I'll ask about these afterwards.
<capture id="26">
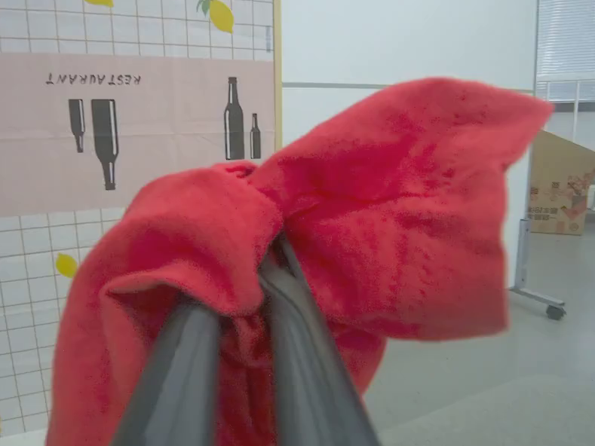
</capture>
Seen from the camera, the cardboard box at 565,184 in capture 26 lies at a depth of 255.7 cm.
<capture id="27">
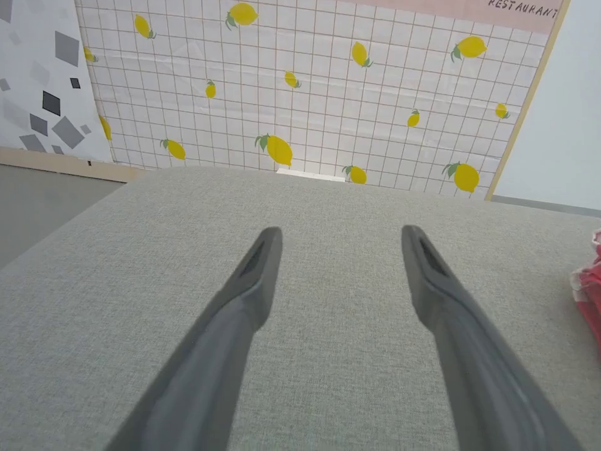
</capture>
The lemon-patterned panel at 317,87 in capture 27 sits 82.7 cm from the camera.
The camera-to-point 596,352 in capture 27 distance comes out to 21.1 cm.
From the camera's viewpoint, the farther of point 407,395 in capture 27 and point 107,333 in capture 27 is point 107,333 in capture 27.
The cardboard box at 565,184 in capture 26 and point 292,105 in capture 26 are 235.7 cm apart.
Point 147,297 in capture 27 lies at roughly 25.5 cm from the camera.
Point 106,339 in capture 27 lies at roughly 22.4 cm from the camera.
